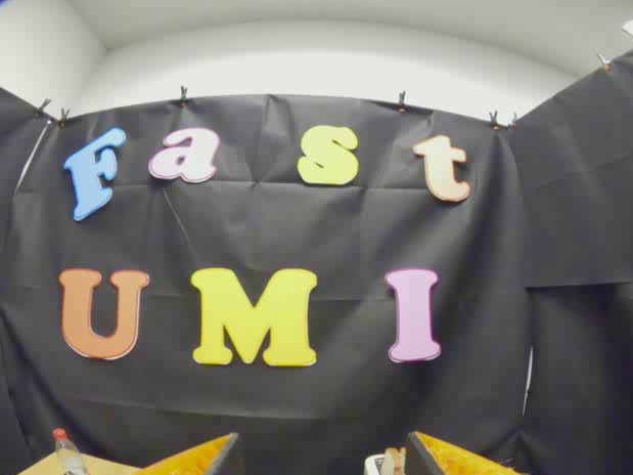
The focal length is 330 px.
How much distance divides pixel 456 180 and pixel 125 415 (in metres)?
1.326

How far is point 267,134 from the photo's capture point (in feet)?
3.224

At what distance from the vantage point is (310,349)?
82.1 centimetres

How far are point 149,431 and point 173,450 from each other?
0.095m

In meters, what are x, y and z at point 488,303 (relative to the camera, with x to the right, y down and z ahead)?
(0.516, 0.210, 0.876)

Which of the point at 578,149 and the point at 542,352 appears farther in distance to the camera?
the point at 542,352

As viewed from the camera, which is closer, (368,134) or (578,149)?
(578,149)

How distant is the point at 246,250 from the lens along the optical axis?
2.875 feet

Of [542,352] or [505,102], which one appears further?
[505,102]

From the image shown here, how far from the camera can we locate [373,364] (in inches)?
32.40

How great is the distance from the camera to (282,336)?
82.5 cm

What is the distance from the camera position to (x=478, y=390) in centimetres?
80.0

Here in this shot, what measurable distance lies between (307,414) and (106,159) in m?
1.105

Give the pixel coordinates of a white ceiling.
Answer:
(327, 9)

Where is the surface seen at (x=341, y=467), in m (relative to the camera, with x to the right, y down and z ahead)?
(0.061, 0.743, 0.719)

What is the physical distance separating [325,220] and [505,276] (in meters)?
0.584

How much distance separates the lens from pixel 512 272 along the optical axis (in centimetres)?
89.7

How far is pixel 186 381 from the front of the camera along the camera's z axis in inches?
29.89
